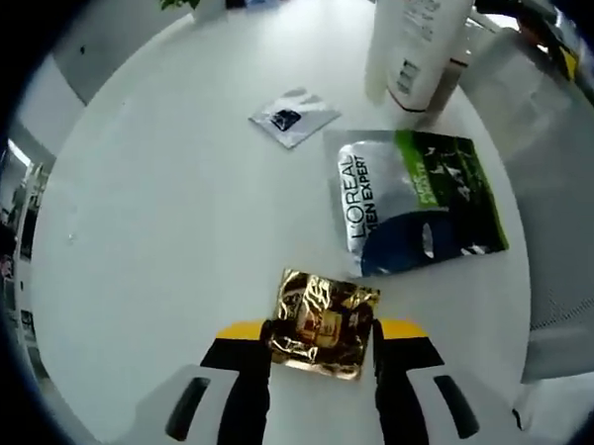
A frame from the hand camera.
- sensor-to-point at (x=425, y=182) distance: 14.0 centimetres
- distance the point at (x=355, y=89) to the point at (x=447, y=77): 10.3 centimetres
- farther from camera (the point at (x=252, y=65) vs the point at (x=447, y=77)): the point at (x=252, y=65)
- extra depth of the point at (x=471, y=152) over the point at (x=437, y=90): 3.1 centimetres
- distance the point at (x=471, y=152) to the point at (x=252, y=65): 28.5 centimetres
- deeper object, the point at (x=355, y=89) vs the point at (x=208, y=245): the point at (x=355, y=89)
